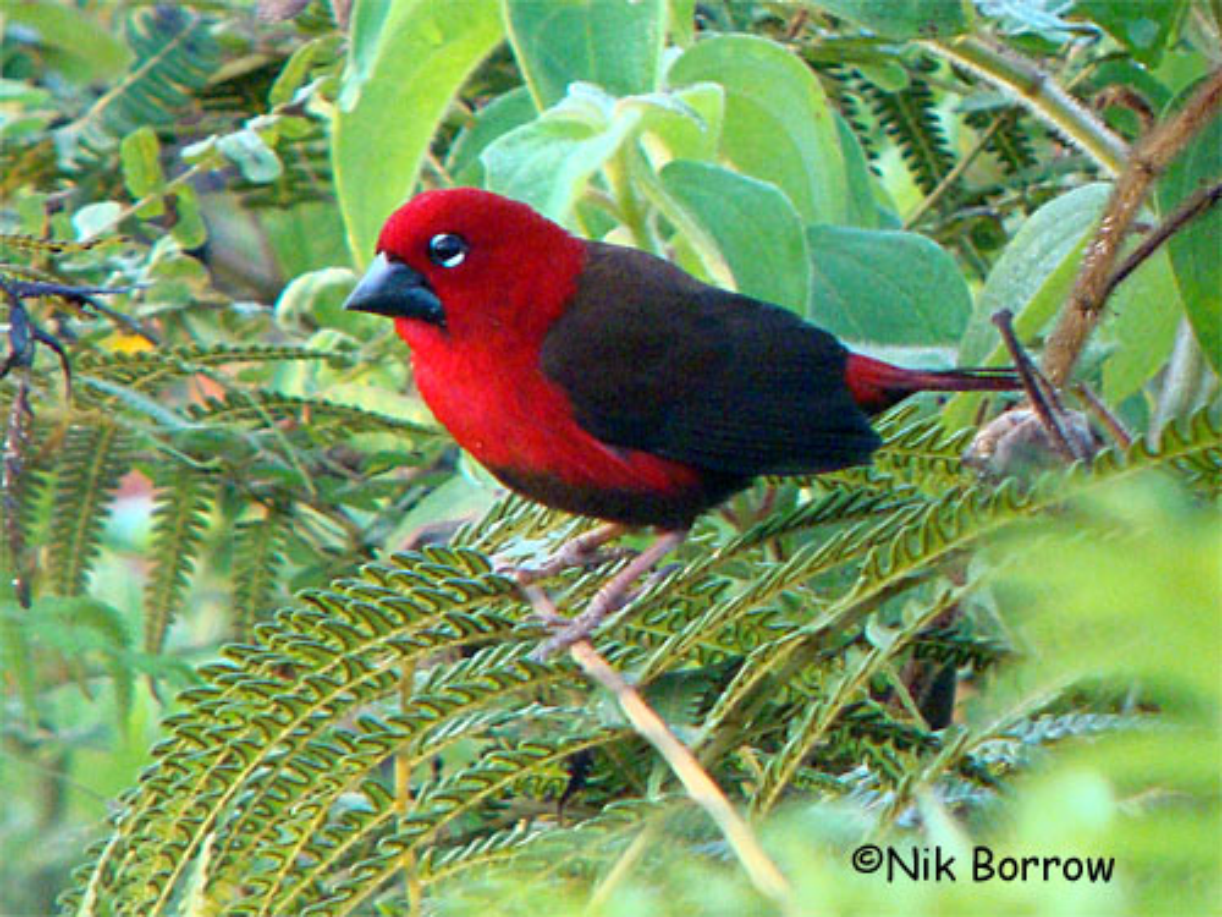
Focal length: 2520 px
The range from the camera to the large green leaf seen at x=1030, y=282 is 51.5 cm.
